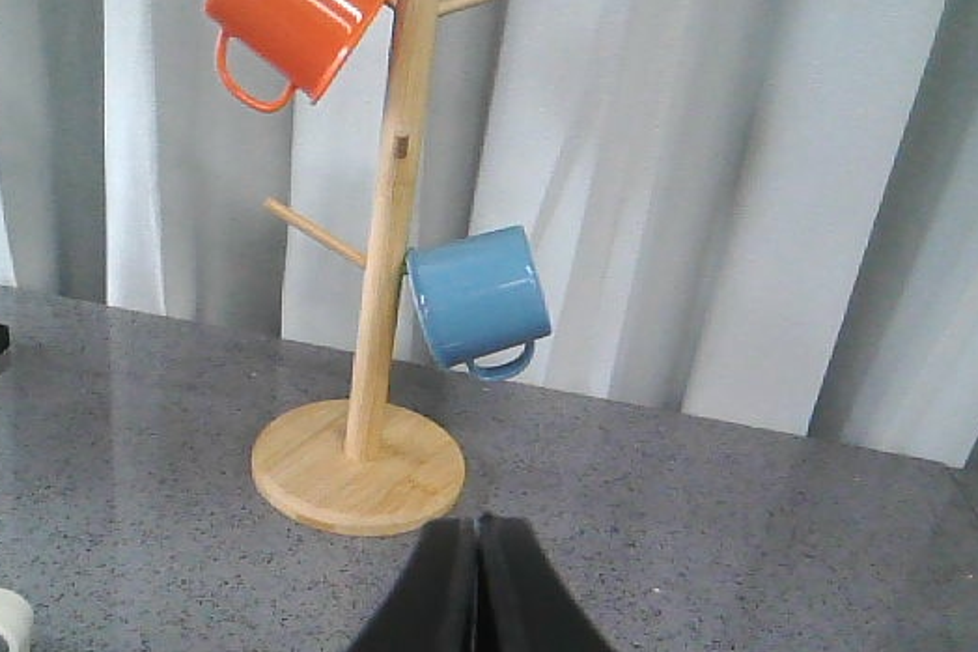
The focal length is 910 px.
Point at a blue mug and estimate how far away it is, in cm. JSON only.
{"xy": [476, 290], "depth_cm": 48.9}
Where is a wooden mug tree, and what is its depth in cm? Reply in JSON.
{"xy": [357, 464], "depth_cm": 55.6}
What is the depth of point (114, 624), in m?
0.433
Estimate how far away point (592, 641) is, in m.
0.085
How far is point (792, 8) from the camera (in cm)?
57.2
